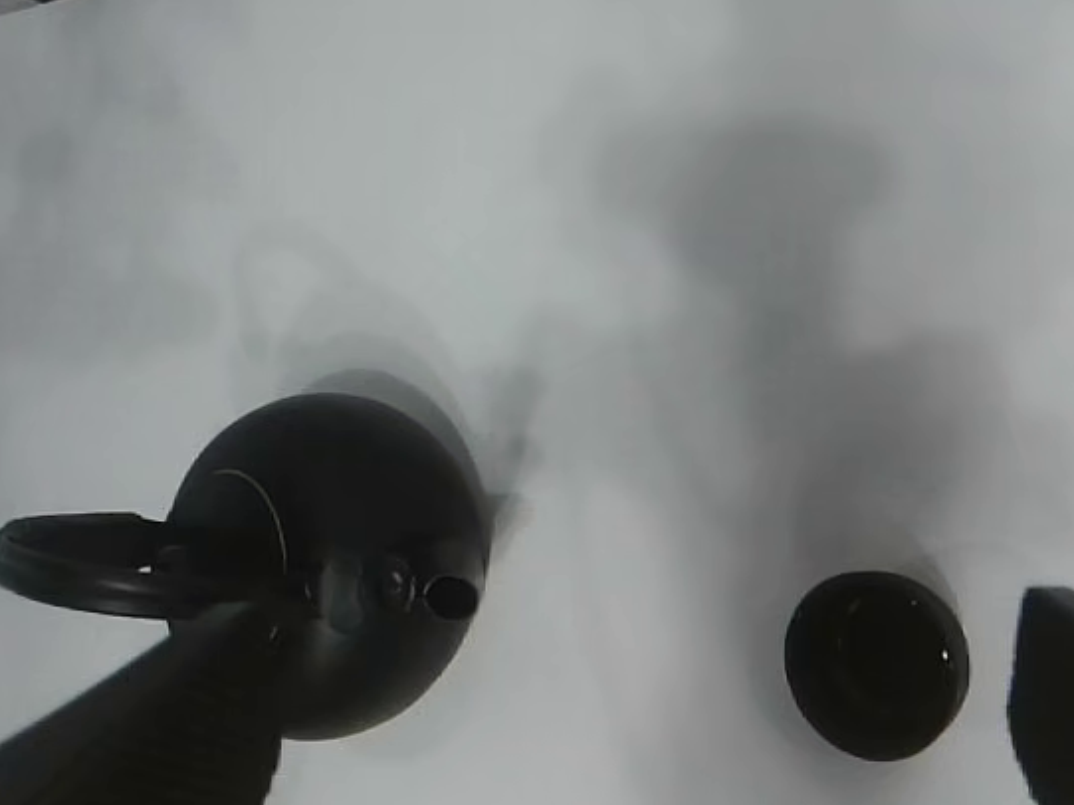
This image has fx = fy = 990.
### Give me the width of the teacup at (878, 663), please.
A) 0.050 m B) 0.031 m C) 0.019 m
A

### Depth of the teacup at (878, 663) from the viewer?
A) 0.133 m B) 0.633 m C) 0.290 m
C

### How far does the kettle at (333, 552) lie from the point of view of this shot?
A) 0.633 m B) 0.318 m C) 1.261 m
B

